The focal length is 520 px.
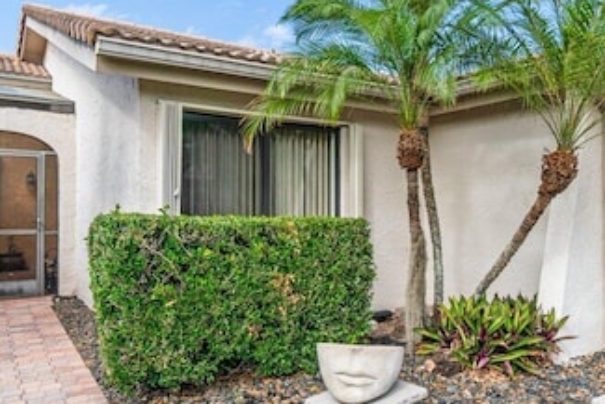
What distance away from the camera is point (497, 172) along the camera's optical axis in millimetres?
10273

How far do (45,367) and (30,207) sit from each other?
6.10 m

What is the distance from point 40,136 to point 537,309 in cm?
1163

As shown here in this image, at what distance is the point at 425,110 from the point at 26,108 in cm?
1014

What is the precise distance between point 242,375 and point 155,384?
49.1 inches

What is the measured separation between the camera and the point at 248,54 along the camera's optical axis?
9131 millimetres

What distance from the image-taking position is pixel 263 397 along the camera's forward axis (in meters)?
6.86

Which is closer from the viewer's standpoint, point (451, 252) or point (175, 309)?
point (175, 309)

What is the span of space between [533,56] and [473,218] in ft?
14.4

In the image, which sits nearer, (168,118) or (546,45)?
(546,45)

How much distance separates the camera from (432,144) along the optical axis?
11.8 meters

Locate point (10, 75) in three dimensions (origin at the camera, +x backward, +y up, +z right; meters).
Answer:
(-14.52, 3.31, -7.51)

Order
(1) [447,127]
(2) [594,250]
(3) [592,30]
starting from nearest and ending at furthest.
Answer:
(3) [592,30] → (2) [594,250] → (1) [447,127]

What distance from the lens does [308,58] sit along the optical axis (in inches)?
306

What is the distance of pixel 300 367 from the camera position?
24.9ft

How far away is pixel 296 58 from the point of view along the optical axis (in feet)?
26.1

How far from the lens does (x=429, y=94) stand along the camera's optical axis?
24.7 feet

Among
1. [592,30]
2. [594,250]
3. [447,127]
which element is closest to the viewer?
[592,30]

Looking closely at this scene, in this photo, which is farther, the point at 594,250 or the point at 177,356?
the point at 594,250

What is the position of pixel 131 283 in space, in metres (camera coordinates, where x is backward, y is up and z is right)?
(-6.55, -0.98, -2.01)

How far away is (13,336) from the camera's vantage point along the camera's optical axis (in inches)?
399

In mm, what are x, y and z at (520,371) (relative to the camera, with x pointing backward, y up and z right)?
(-7317, -2445, 3169)

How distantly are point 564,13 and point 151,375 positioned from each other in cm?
722
